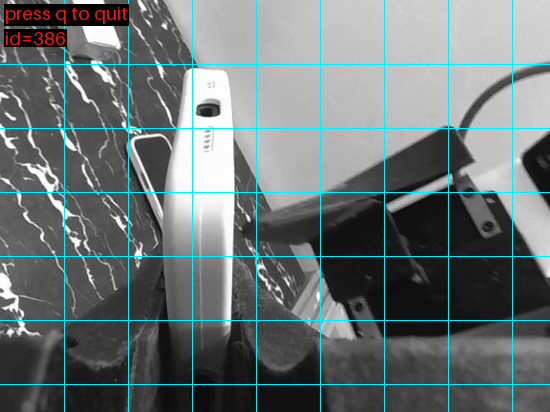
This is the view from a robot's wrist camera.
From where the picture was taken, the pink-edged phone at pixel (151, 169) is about 54.0 centimeters away.
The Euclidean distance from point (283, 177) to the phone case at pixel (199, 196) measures 73.0 centimeters.
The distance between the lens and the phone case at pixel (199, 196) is 8.1 centimeters.
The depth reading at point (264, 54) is 75.0 centimeters.
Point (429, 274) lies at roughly 25.4 centimeters from the camera.
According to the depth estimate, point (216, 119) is 10.0 centimeters from the camera.
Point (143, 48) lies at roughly 63.6 centimeters from the camera.
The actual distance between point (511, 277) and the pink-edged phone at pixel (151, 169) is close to 40.4 centimeters.
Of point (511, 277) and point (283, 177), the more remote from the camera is point (283, 177).
